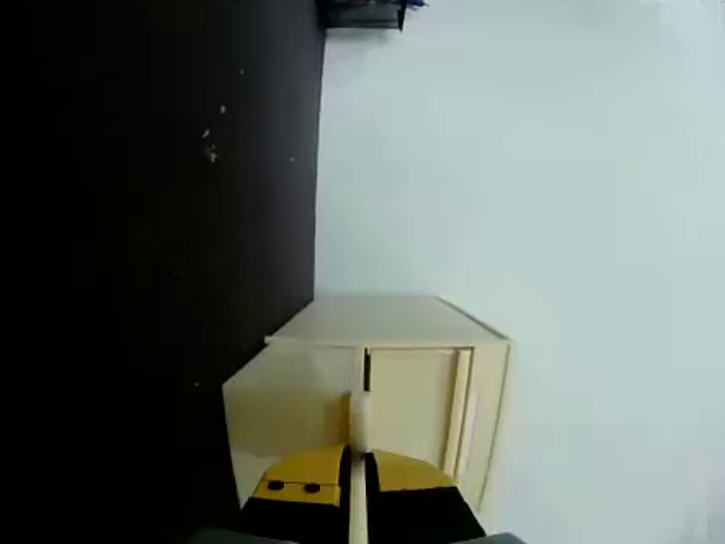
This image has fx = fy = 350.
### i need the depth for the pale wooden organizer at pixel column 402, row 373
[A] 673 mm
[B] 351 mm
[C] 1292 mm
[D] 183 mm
D

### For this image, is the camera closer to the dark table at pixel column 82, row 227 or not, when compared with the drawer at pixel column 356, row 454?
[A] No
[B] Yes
B

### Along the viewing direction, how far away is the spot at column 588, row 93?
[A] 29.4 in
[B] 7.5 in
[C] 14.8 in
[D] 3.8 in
C

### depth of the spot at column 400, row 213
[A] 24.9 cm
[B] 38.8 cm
B

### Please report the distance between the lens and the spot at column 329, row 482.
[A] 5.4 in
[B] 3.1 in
B

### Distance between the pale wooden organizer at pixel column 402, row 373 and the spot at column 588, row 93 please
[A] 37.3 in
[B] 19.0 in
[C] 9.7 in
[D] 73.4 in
B

